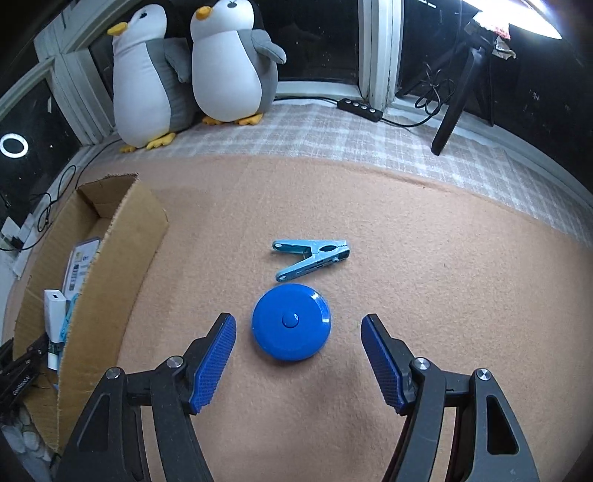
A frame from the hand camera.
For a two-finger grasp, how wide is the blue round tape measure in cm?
I'd estimate 4.9 centimetres.
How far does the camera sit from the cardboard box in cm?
13.0 centimetres or so.
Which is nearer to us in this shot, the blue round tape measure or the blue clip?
The blue round tape measure, I think.
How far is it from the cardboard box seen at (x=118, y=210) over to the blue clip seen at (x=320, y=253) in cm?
Straight line: 15.6 centimetres.
